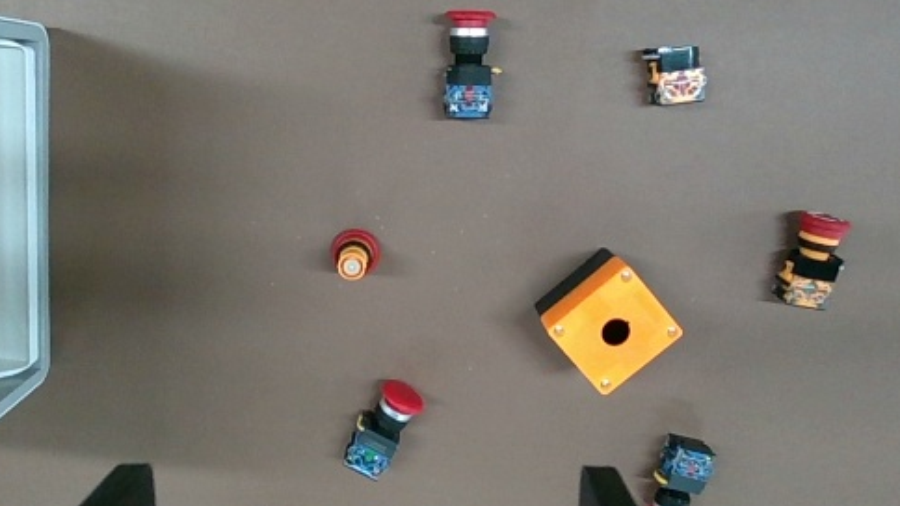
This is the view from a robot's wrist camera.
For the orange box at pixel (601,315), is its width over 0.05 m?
yep
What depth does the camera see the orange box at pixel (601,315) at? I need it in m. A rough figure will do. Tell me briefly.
About 0.54 m from the camera.
